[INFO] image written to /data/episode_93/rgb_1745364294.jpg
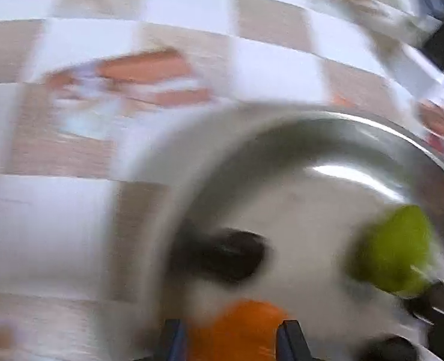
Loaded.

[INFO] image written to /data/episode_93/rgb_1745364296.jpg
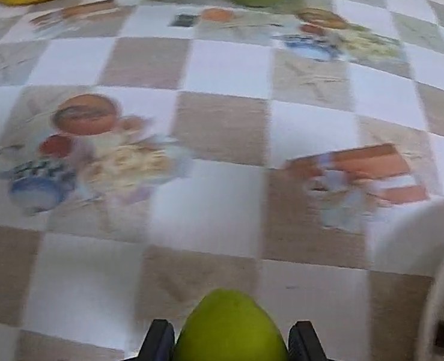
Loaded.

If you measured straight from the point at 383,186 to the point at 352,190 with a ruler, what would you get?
25mm
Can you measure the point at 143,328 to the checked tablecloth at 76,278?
49mm
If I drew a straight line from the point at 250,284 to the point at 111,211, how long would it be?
95mm
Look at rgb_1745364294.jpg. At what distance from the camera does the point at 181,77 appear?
227mm
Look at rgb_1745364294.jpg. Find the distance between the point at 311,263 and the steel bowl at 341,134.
77mm
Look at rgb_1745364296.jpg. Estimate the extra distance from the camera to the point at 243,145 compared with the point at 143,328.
64mm
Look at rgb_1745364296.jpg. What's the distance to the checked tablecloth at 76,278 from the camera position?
197mm
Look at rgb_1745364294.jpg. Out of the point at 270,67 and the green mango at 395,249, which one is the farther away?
the point at 270,67
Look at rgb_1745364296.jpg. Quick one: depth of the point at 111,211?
220mm
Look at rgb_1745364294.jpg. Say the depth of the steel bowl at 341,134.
209mm
